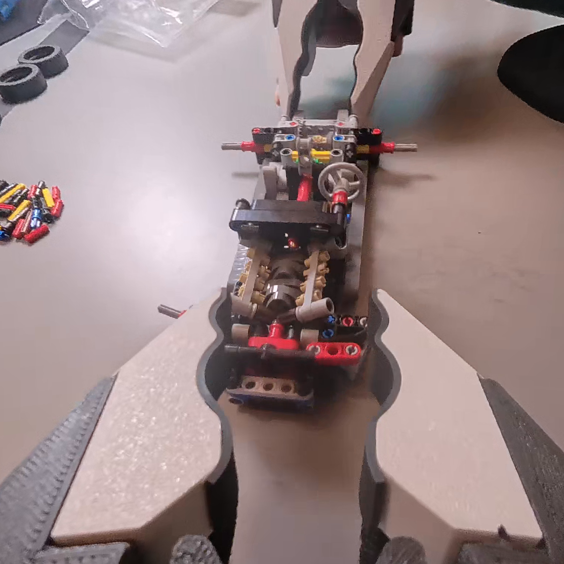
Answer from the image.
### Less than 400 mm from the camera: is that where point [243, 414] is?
Yes

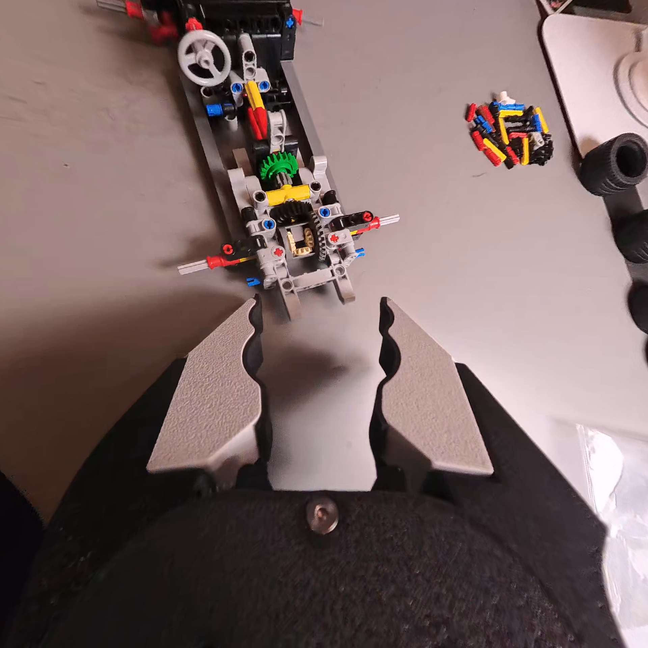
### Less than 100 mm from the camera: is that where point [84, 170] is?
No

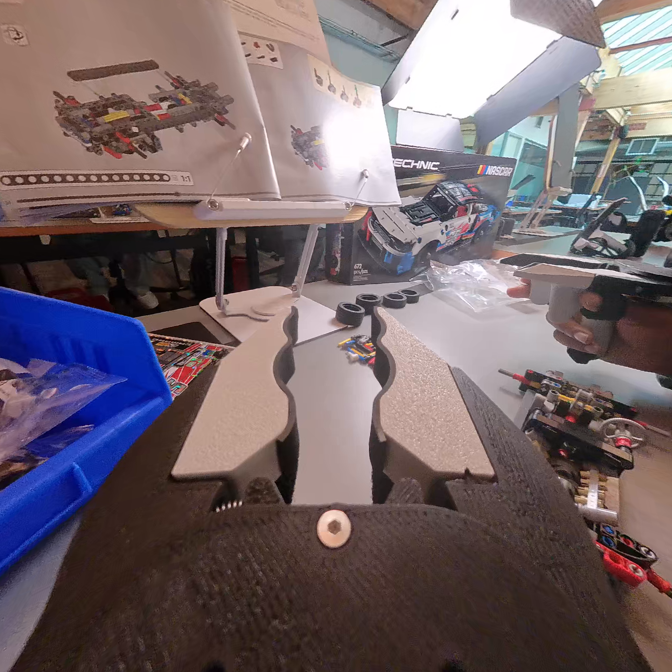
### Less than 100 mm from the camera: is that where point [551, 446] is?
No

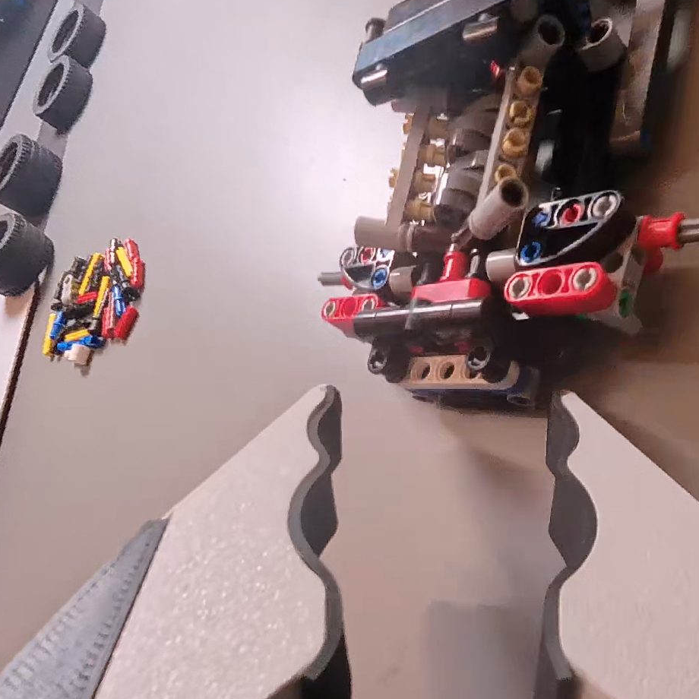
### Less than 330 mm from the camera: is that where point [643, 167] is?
Yes

